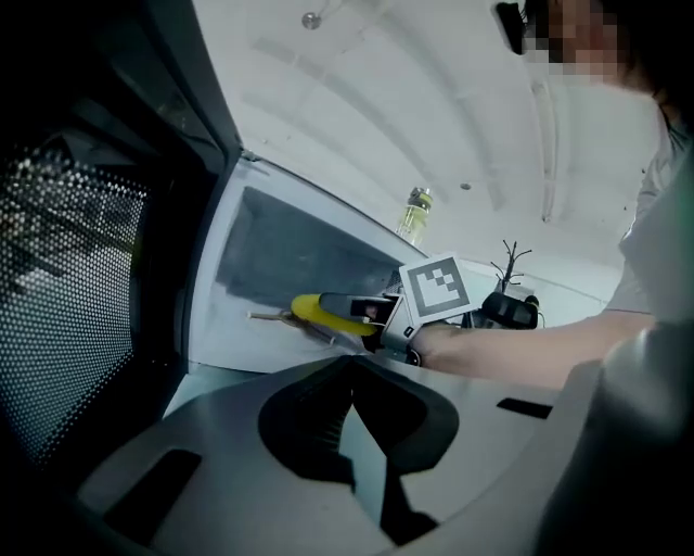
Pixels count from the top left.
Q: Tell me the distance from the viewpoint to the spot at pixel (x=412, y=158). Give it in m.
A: 3.02
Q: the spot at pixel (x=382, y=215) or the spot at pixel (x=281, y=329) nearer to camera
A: spot at pixel (x=281, y=329)
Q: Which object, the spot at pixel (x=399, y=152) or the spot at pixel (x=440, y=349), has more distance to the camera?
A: spot at pixel (x=399, y=152)
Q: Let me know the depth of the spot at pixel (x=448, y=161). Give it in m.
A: 2.64
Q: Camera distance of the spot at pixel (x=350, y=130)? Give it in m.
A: 2.82
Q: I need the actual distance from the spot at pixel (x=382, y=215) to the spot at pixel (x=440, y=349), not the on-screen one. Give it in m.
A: 6.28
